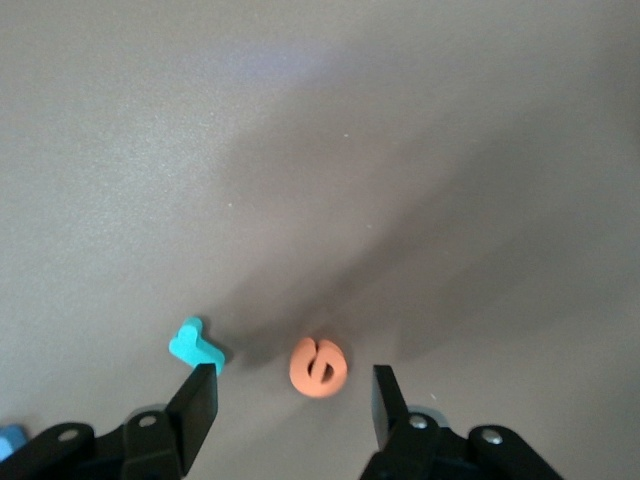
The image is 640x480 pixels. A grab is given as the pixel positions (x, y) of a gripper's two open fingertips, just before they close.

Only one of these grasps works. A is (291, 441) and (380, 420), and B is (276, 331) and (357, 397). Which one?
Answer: B

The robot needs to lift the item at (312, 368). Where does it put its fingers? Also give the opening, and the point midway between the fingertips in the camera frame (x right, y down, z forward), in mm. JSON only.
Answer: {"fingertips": [[267, 370], [370, 361]], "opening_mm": 47, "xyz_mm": [-2, 57, 177]}

